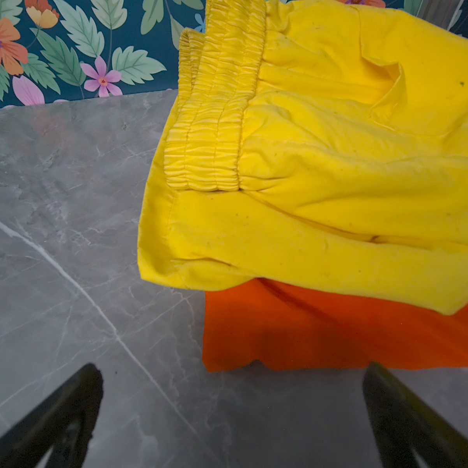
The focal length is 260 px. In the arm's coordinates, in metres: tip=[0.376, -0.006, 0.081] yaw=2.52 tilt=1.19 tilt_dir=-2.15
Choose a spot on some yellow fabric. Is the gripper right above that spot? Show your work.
Yellow fabric: at (345, 186)
Where the gripper would land: (238, 409)
Error right in the image ≈ 0.063 m
Error up in the image ≈ 0.079 m
Image right, in the arm's axes = (cos(yaw), sin(yaw)) = (cos(2.52), sin(2.52)) = (-0.813, 0.582)
Image up, in the arm's axes = (-sin(yaw), cos(yaw)) = (-0.582, -0.813)
Move = error right * image right + error up * image up = 0.063 * (-0.813, 0.582) + 0.079 * (-0.582, -0.813) = (-0.097, -0.028) m
Target = tip + move = (0.376, -0.006) + (-0.097, -0.028) = (0.279, -0.034) m
Distance to move = sqrt((-0.097)^2 + (-0.028)^2) = 0.101 m
Lined up (within 0.02 m)? 0.101 >= 0.02, so no
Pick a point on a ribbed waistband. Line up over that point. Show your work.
Ribbed waistband: at (202, 147)
Where the gripper would land: (238, 409)
Error right in the image ≈ -0.014 m
Error up in the image ≈ 0.113 m
Image right, in the arm's axes = (cos(yaw), sin(yaw)) = (cos(2.52), sin(2.52)) = (-0.813, 0.582)
Image up, in the arm's axes = (-sin(yaw), cos(yaw)) = (-0.582, -0.813)
Move = error right * image right + error up * image up = -0.014 * (-0.813, 0.582) + 0.113 * (-0.582, -0.813) = (-0.054, -0.100) m
Target = tip + move = (0.376, -0.006) + (-0.054, -0.100) = (0.322, -0.106) m
Distance to move = sqrt((-0.054)^2 + (-0.100)^2) = 0.114 m
Lined up to begin with (within 0.02 m)? 0.114 >= 0.02, so no
